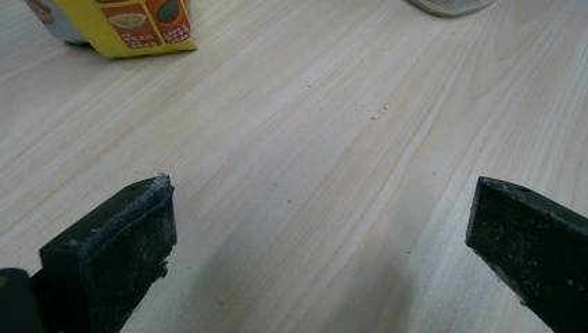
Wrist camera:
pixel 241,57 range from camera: 16.6 cm
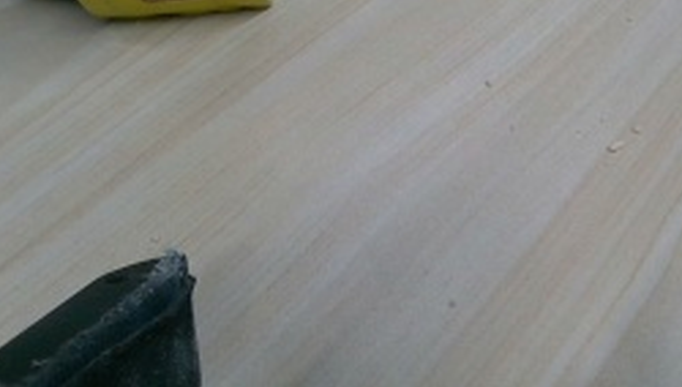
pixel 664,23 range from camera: 16.9 cm
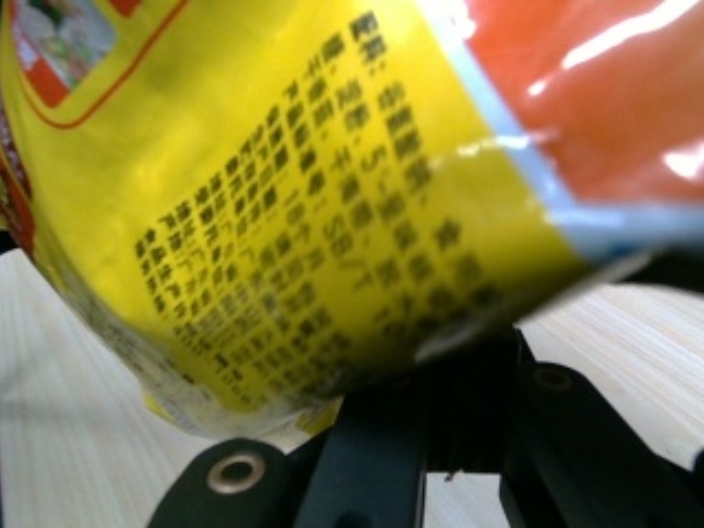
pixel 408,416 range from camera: 6.4 cm
